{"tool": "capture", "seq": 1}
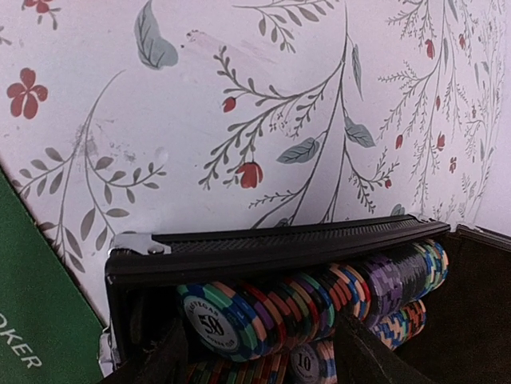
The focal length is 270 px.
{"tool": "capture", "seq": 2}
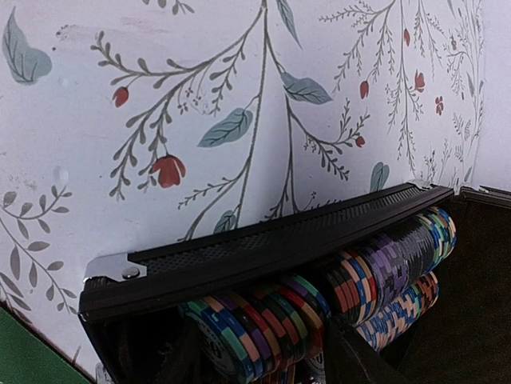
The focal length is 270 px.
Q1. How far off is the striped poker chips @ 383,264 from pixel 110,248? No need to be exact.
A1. 0.11 m.

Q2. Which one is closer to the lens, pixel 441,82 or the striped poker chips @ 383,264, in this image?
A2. The striped poker chips @ 383,264.

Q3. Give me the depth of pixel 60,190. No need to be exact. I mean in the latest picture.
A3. 0.07 m.

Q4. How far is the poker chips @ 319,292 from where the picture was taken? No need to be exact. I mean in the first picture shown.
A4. 0.10 m.

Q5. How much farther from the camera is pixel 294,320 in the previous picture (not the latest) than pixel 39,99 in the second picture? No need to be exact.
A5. 0.03 m.

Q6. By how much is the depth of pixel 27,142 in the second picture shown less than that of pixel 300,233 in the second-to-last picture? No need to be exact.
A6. 0.06 m.

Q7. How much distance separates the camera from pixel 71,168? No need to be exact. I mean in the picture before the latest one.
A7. 0.08 m.

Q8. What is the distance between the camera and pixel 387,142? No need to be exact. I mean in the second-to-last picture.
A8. 0.15 m.

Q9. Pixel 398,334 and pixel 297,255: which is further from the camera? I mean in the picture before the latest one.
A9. Pixel 398,334.

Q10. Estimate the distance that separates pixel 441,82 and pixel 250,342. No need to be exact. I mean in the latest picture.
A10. 0.22 m.

